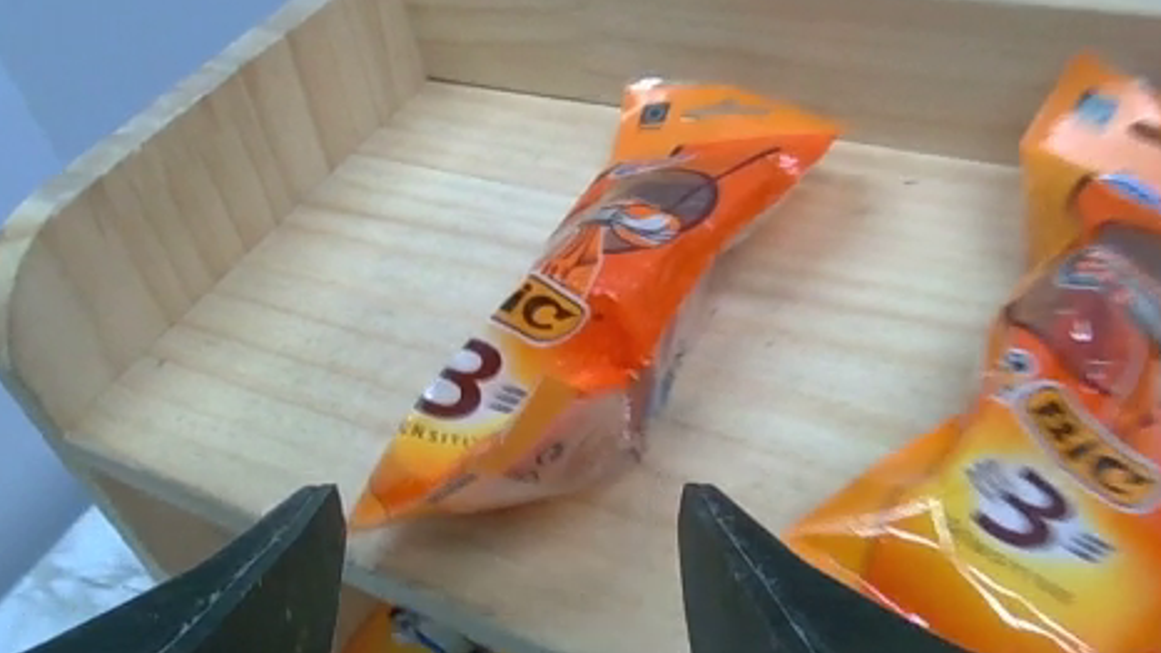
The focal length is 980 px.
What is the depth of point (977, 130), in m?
0.282
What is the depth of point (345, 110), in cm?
33.6
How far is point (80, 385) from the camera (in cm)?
26.7
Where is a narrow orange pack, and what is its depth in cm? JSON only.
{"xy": [536, 409], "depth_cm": 20.3}
